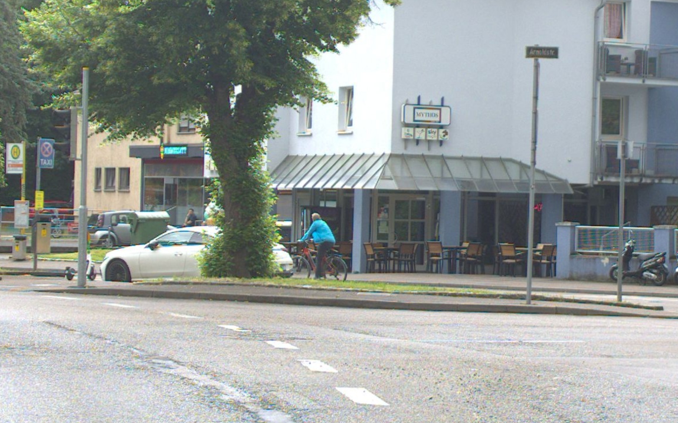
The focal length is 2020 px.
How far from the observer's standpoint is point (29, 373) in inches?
702

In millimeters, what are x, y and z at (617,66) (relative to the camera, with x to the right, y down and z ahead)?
(8028, -4158, 58183)

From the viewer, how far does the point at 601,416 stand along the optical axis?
50.0 ft

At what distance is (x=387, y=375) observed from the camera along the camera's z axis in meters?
18.4

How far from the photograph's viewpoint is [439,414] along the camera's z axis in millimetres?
15035

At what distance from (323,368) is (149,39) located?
770 inches

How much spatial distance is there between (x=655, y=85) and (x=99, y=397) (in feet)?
151

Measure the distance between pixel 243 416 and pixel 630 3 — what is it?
1869 inches

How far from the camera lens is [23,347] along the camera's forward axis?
67.3 ft

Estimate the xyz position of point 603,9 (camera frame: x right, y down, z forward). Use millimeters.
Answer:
(7633, -5797, 58203)

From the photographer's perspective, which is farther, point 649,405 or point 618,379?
point 618,379

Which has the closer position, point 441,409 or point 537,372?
point 441,409

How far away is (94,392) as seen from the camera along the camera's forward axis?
16.0 metres

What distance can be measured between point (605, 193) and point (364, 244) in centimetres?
784

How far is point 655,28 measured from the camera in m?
60.3

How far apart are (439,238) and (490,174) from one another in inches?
165

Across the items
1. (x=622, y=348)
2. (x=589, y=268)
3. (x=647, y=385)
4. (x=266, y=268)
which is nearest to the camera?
(x=647, y=385)

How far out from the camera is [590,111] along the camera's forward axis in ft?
191

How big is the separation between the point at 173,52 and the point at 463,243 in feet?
67.1

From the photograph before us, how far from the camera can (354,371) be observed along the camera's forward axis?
18.7 meters

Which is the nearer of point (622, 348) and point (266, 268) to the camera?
point (622, 348)

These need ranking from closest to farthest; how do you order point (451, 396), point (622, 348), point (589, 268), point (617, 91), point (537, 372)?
1. point (451, 396)
2. point (537, 372)
3. point (622, 348)
4. point (589, 268)
5. point (617, 91)

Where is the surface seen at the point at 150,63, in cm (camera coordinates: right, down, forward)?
(-353, -277, 3799)
